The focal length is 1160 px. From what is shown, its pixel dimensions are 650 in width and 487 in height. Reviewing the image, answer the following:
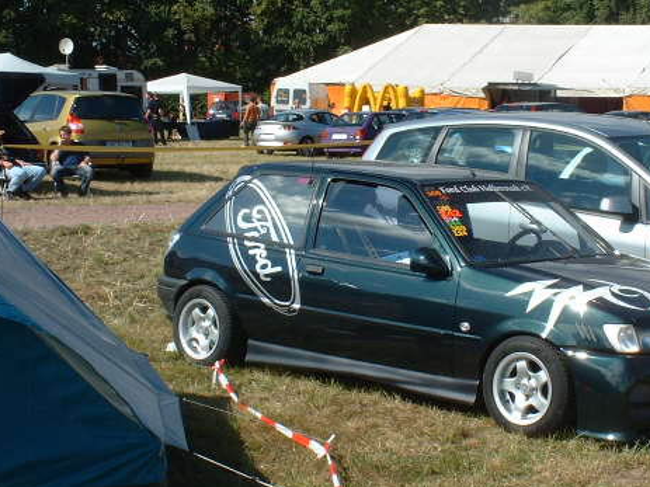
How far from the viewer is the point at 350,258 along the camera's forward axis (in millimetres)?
7273

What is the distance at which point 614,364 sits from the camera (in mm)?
6012

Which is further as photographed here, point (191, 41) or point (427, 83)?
point (191, 41)

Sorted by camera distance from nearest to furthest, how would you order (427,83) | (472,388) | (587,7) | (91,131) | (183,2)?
(472,388) → (91,131) → (427,83) → (183,2) → (587,7)

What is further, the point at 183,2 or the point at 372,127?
the point at 183,2

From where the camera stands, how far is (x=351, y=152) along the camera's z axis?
3066 cm

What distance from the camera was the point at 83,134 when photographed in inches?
812

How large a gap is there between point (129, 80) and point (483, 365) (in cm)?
3641

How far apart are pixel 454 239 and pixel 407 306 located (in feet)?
1.60

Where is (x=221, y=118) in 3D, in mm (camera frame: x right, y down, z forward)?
(-4071, -4904, 45714)

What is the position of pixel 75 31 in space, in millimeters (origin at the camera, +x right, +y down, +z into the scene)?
(-12453, -10574, 58462)

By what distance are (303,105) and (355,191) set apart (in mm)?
37672

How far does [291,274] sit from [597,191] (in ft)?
8.34

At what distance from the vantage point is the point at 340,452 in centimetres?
622

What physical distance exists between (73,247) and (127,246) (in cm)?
59

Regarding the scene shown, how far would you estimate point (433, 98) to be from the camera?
4073cm

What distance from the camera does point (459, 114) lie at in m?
9.82

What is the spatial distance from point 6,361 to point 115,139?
16.4 meters

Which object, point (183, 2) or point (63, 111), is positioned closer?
point (63, 111)

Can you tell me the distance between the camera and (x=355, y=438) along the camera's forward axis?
6.49m

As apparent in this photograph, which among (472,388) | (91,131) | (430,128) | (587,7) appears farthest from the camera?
(587,7)

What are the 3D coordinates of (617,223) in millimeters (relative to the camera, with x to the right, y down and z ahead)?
(2116, -143, 8312)

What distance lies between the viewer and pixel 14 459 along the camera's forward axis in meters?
4.98
